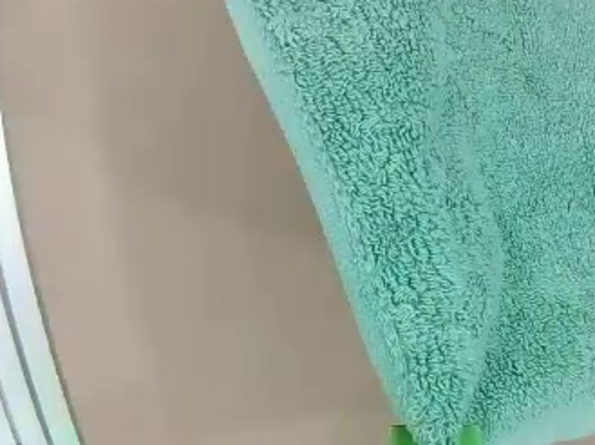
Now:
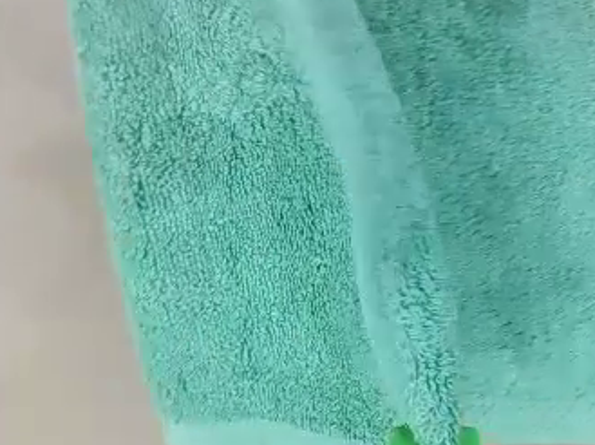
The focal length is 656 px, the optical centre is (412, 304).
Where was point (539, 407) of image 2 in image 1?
out of view
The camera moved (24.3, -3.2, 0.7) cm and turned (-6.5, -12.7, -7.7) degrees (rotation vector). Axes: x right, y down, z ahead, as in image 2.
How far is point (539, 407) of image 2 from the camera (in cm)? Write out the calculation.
In image 1: out of view, so can't triangulate
Depth by eye ≈ 21.9 cm
